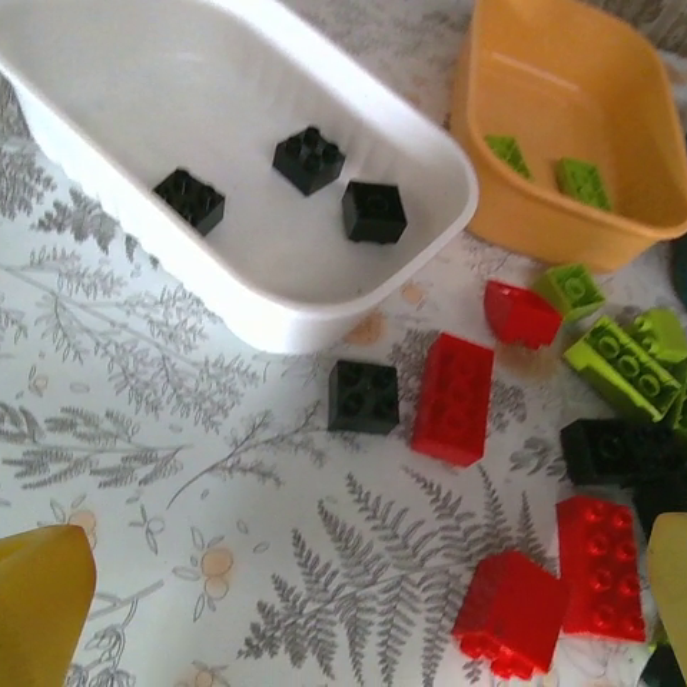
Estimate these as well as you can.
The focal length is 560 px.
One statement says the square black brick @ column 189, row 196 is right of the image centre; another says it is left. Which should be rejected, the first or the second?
The first
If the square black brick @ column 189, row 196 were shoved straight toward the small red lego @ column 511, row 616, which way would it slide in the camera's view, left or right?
Right
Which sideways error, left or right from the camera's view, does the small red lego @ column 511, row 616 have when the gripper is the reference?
Right
